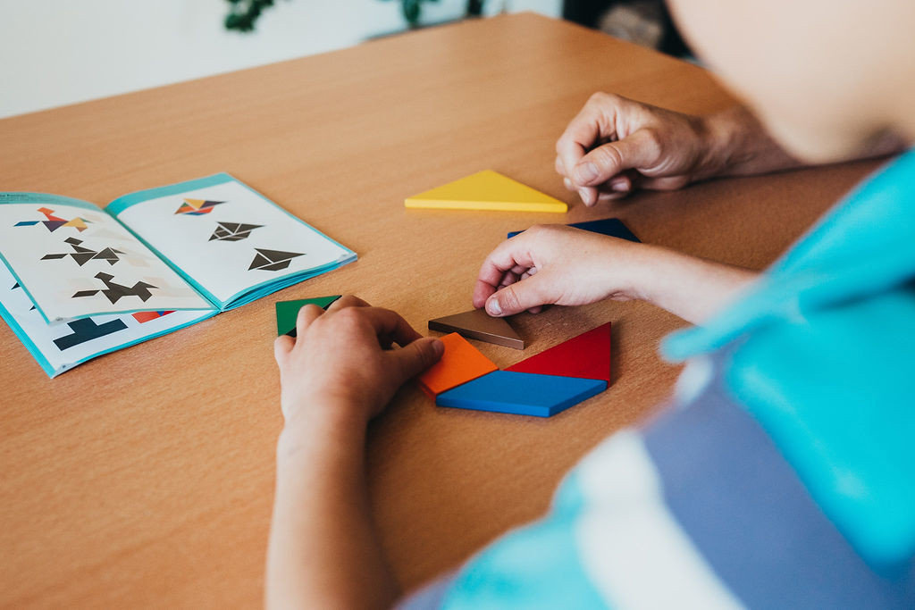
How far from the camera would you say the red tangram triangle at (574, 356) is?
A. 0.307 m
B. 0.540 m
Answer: B
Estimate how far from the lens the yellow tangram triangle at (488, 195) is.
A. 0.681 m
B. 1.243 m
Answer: A
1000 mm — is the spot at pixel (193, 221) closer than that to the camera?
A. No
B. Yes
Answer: B
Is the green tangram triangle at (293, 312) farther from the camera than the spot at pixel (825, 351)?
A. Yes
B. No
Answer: A
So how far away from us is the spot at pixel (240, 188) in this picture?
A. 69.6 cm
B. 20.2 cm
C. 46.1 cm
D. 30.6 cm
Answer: A
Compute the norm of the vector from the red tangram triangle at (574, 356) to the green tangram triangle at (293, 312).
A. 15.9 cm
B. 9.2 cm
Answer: A
